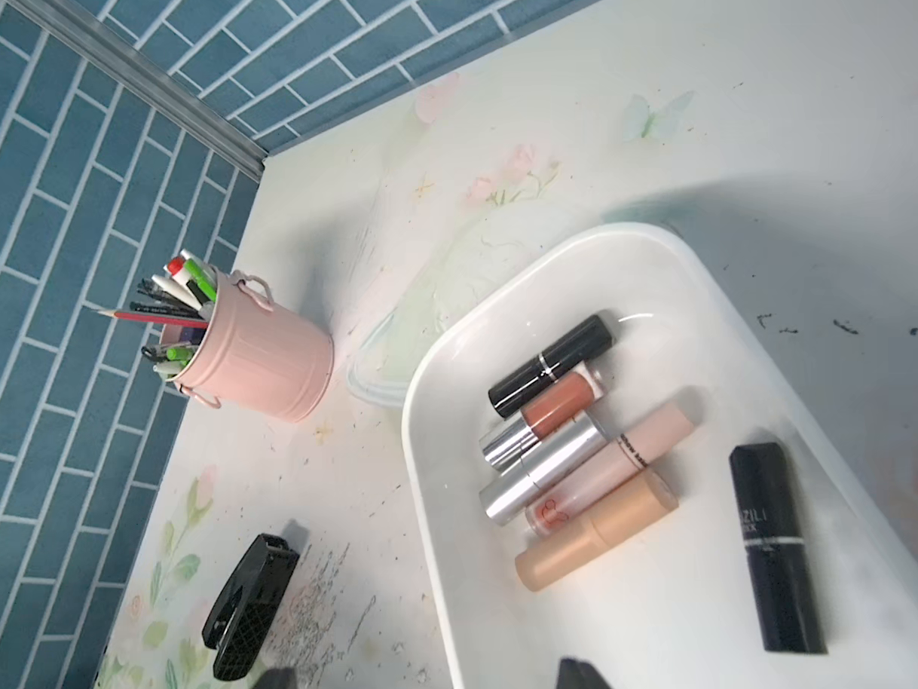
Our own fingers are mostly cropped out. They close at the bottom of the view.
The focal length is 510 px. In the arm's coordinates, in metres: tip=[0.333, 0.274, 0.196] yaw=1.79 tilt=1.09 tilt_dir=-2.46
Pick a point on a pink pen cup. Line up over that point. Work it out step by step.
Pink pen cup: pixel (263, 355)
Spot straight below the gripper: (689, 674)
Gap right in the picture: about -0.259 m
Gap up in the picture: about 0.212 m
Picture right, in the arm's axes = (cos(yaw), sin(yaw)) = (cos(1.79), sin(1.79)) = (-0.217, 0.976)
Picture up, in the arm's axes = (-sin(yaw), cos(yaw)) = (-0.976, -0.217)
Move = gap right * picture right + gap up * picture up = -0.259 * (-0.217, 0.976) + 0.212 * (-0.976, -0.217) = (-0.151, -0.299) m
Goal = tip + move = (0.333, 0.274) + (-0.151, -0.299) = (0.182, -0.025) m
Distance to move = sqrt((-0.151)^2 + (-0.299)^2) = 0.335 m
Lined up before moving (within 0.02 m)? 0.335 >= 0.02, so no
